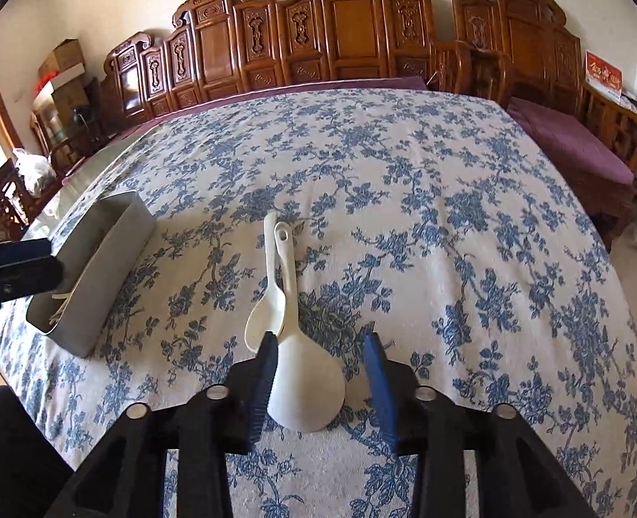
- foreground pick, the spot at pixel (x=171, y=300) vs the spot at pixel (x=511, y=310): The spot at pixel (x=511, y=310).
- measured depth of the spot at pixel (x=196, y=255): 26.6 centimeters.
- the spot at pixel (x=164, y=108) distance to camera: 130.1 centimeters.
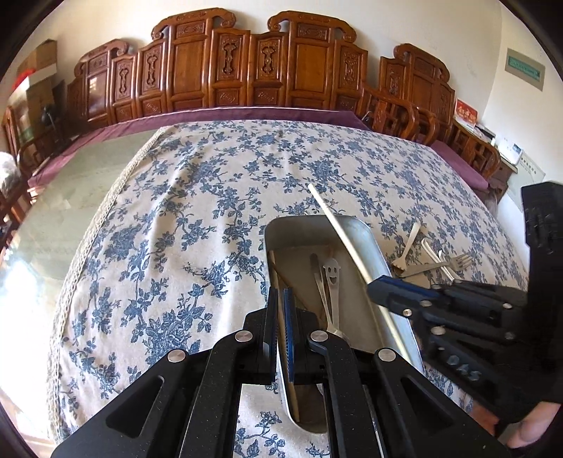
- foreground pick, the spot at pixel (x=150, y=236) vs the spot at pixel (x=345, y=203): The spot at pixel (x=150, y=236).
- measured depth of the spot at pixel (x=219, y=298): 22.4 centimeters.
- the spot at pixel (x=160, y=272) distance to camera: 23.1 centimeters.
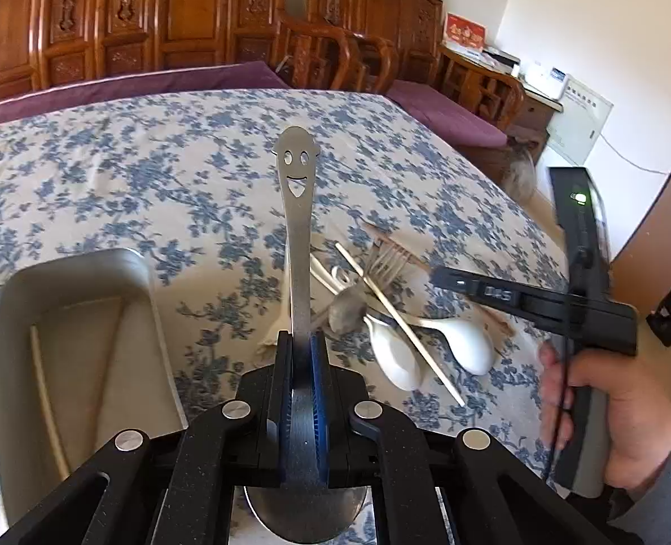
- foreground pick, the spot at pixel (x=480, y=386) vs the spot at pixel (x=117, y=372): The spot at pixel (x=117, y=372).
- measured depth of the spot at pixel (x=358, y=452): 7.3 centimeters.
- the spot at pixel (x=62, y=328) distance to camera: 20.9 centimeters.
